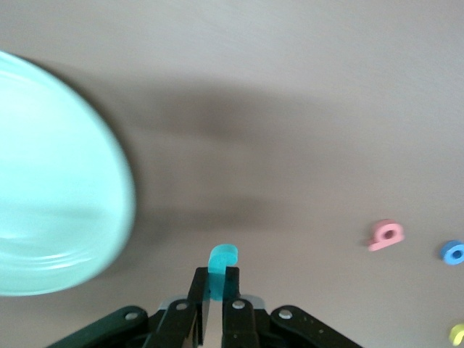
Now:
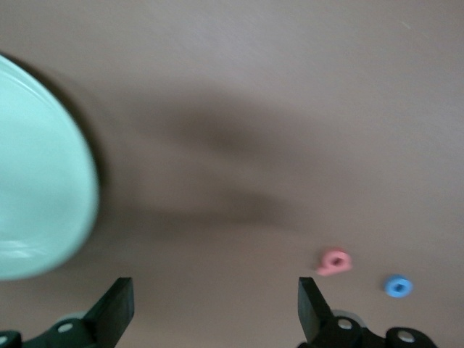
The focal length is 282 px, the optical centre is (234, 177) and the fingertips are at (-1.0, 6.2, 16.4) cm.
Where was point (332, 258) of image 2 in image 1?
[383, 231]
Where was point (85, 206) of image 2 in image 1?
[121, 210]
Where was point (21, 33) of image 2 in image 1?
[27, 28]
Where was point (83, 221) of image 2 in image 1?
[120, 224]
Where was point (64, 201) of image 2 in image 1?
[96, 210]
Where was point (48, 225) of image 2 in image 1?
[83, 234]
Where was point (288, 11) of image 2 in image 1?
out of view
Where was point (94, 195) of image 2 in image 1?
[130, 197]
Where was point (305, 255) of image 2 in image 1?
[354, 232]
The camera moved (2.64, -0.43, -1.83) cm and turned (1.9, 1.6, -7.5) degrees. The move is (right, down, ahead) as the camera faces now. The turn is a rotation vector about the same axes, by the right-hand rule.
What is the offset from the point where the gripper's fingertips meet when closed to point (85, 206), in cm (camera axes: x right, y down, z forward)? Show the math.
Match in image 1: (121, 210)
Lens distortion: small
Without the rotation = (121, 210) rotated by (-1.9, -1.6, 7.5) degrees = (107, 204)
Parallax in x = 107 - 85 = 22 px
Pixels from centre = 107 - 234 = -127 px
Depth = (focal length * move right - pixels from centre * move ahead) / parallax = (282 * 2.64 - (-127) * (-1.83)) / 22 = (744.48 - 232.41) / 22 = 512.07 / 22 = 23.3 cm
Right of the camera = (x - centre x) * depth / focal length = (85 - 234) * 23.3 / 282 = -12.3 cm
Down from the camera = (y - centre y) * depth / focal length = (206 - 177) * 23.3 / 282 = 2.4 cm
From the fingertips = (right, down, depth) - fingertips = (-12.3, 2.4, 23.3) - (-1.0, 6.2, 16.4) = (-11.3, -3.8, 6.9) cm
If I closed now, would that point be between the fingertips? no
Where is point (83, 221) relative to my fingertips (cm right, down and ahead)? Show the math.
Match in image 1: (120, 224)
Lens distortion: small
Without the rotation = (120, 224) rotated by (-1.9, -1.6, 7.5) degrees = (104, 218)
Parallax in x = 104 - 83 = 21 px
Pixels from centre = 104 - 234 = -130 px
Depth = (focal length * move right - pixels from centre * move ahead) / parallax = (282 * 2.64 - (-130) * (-1.83)) / 21 = (744.48 - 237.9) / 21 = 506.58 / 21 = 24.1 cm
Right of the camera ~ -13.1 cm
Down from the camera ~ 3.8 cm
From the fingertips = (right, down, depth) - fingertips = (-13.1, 3.8, 24.1) - (-1.0, 6.2, 16.4) = (-12.1, -2.4, 7.7) cm
If I closed now, would that point be between the fingertips? no
